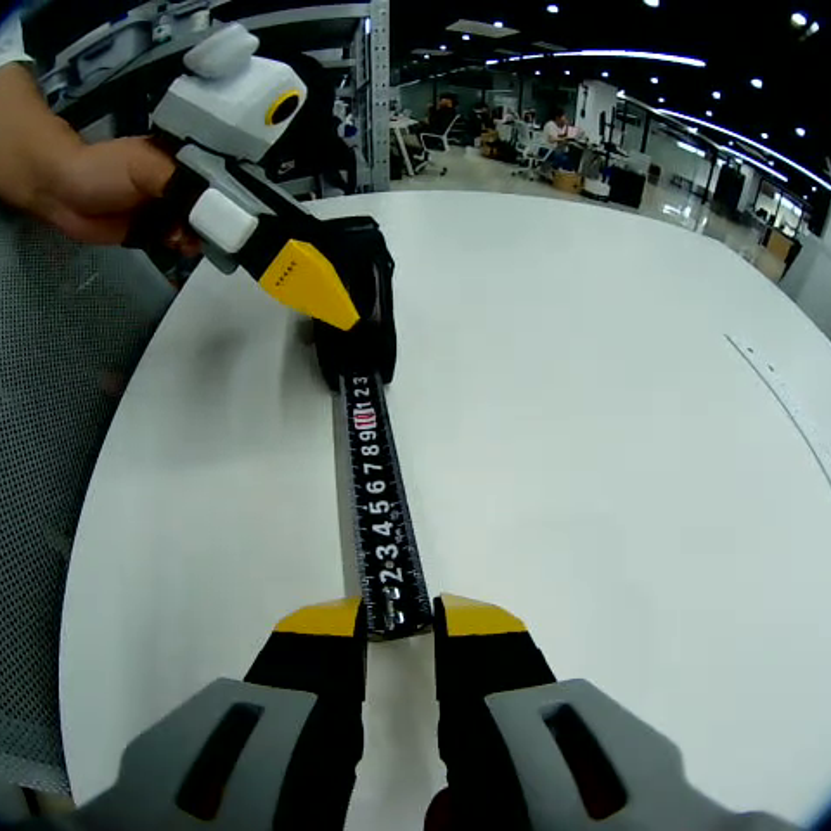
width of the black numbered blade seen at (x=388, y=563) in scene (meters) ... 0.021
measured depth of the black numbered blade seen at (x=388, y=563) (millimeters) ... 128
